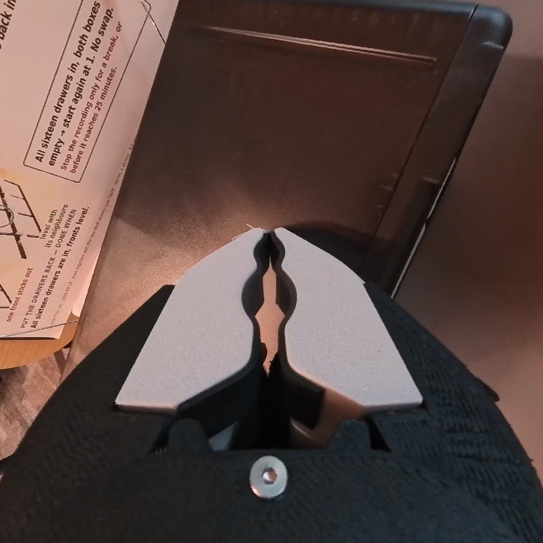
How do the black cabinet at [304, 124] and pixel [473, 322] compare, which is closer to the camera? the black cabinet at [304, 124]
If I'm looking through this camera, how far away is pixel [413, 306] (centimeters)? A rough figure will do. 32 centimeters
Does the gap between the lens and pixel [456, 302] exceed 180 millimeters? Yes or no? yes
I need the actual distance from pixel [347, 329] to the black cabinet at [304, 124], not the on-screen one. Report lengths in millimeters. 100 millimeters
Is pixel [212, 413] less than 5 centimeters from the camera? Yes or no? no
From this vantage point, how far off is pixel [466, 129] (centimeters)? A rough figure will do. 12 centimeters
